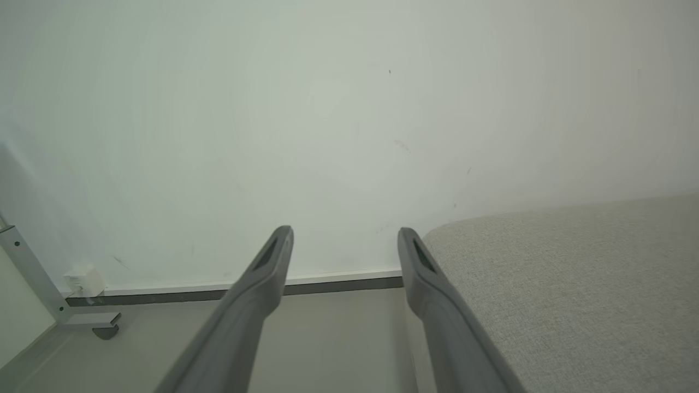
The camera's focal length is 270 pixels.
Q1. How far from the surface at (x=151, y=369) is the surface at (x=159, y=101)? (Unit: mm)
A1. Approximately 680 millimeters.

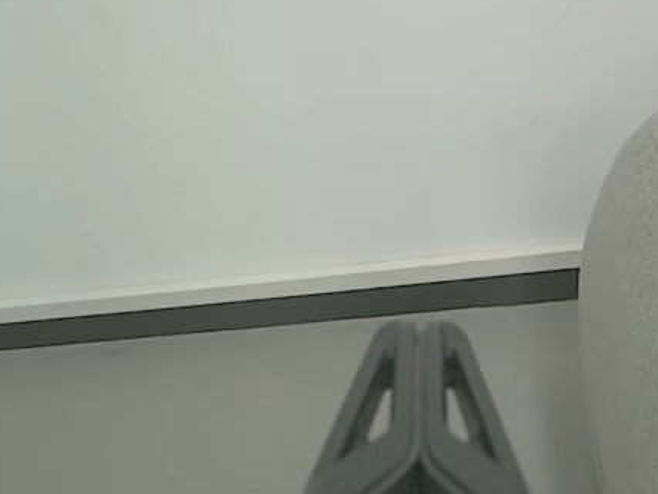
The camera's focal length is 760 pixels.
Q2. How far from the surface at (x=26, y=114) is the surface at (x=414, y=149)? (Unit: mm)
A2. Approximately 384 millimeters.

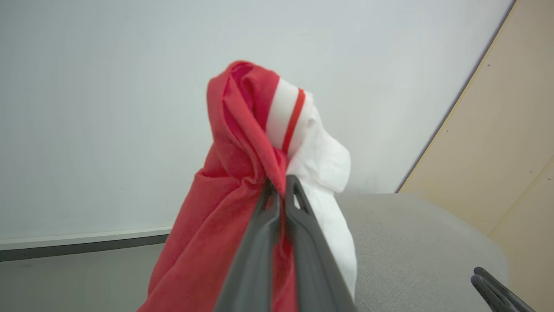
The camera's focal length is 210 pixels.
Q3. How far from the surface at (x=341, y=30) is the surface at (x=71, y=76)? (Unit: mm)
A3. Approximately 733 millimeters.

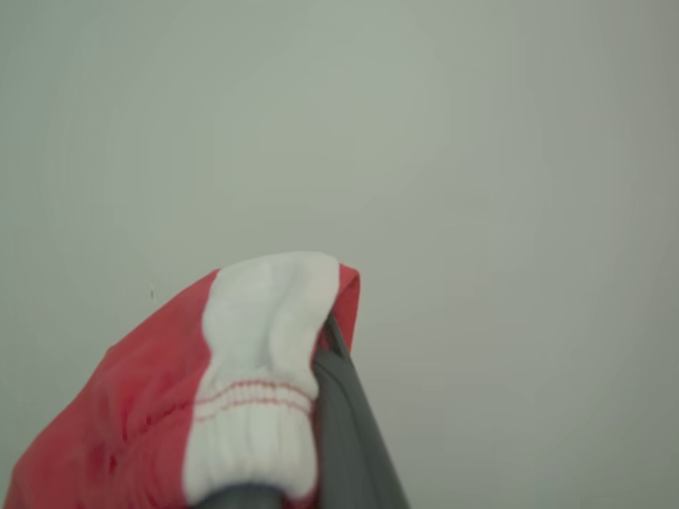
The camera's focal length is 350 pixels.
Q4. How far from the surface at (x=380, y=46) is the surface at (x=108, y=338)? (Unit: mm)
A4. Approximately 520 millimeters.

